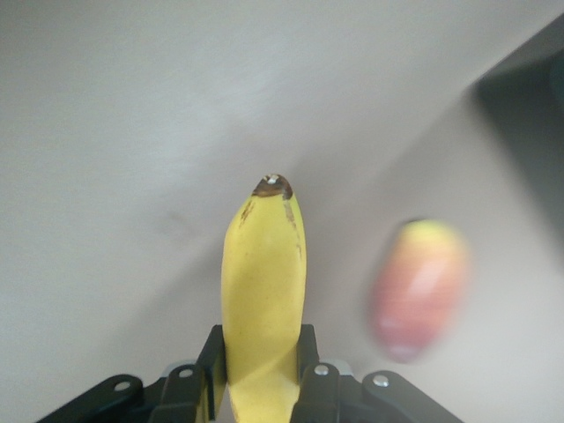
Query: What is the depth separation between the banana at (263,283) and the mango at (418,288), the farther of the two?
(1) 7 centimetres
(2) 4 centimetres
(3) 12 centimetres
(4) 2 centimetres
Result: (3) 12 centimetres
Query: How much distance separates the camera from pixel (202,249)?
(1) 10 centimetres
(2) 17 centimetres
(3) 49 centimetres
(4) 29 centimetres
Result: (4) 29 centimetres
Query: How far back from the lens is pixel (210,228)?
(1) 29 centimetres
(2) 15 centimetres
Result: (1) 29 centimetres
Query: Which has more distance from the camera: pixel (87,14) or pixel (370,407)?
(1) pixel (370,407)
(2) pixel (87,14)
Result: (2) pixel (87,14)
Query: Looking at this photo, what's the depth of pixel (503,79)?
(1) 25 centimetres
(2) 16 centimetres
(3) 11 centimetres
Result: (1) 25 centimetres
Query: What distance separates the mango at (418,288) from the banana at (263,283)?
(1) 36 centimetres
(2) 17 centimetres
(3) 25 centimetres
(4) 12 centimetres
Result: (2) 17 centimetres
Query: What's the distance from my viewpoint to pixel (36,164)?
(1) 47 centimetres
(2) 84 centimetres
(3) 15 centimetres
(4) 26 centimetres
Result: (4) 26 centimetres
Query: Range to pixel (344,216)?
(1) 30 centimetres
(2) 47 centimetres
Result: (1) 30 centimetres
